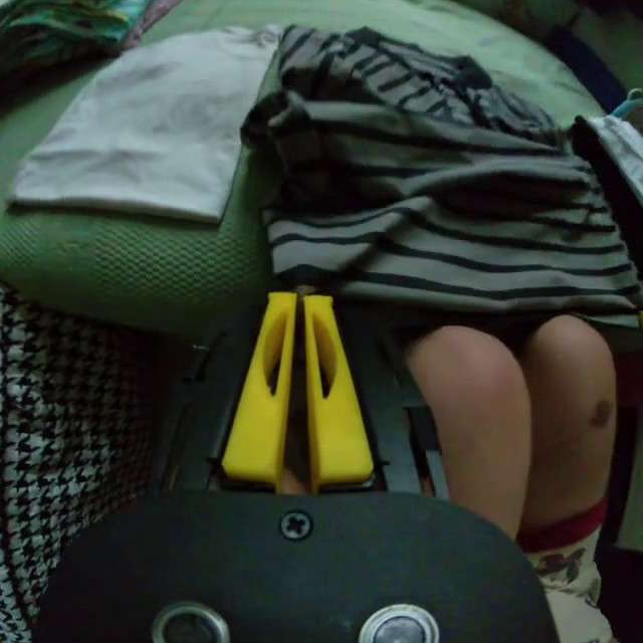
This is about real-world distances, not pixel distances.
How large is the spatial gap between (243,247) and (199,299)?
0.075 meters

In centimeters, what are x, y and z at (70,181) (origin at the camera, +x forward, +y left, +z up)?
(23.8, 31.3, 17.5)

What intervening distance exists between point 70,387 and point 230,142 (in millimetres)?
470

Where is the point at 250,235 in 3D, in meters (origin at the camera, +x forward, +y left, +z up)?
(0.289, 0.076, 0.093)

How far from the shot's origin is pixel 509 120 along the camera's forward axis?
375 millimetres

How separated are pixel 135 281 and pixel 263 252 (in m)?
0.150

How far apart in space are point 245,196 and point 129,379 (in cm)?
46.3

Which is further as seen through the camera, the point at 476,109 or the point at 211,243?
the point at 476,109

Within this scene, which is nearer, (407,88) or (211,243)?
(211,243)

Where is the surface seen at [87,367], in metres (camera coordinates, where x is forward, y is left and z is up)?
(0.391, 0.413, -0.085)

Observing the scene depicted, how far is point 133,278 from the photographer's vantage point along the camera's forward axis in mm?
267

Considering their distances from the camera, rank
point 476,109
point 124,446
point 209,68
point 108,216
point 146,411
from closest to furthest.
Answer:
point 108,216 < point 209,68 < point 476,109 < point 124,446 < point 146,411

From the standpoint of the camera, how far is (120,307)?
0.921 feet

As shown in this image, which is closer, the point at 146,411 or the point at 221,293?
the point at 221,293

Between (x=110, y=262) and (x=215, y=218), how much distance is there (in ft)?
0.436

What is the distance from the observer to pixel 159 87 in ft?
0.950

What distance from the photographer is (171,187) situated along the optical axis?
276mm

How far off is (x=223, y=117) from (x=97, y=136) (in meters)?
0.184

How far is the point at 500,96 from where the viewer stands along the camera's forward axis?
0.403 meters

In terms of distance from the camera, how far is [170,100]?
0.290 meters

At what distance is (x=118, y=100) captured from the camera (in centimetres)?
27.6

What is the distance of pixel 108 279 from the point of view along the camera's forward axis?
261 mm

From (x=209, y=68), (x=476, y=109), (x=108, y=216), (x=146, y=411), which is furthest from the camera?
(x=146, y=411)
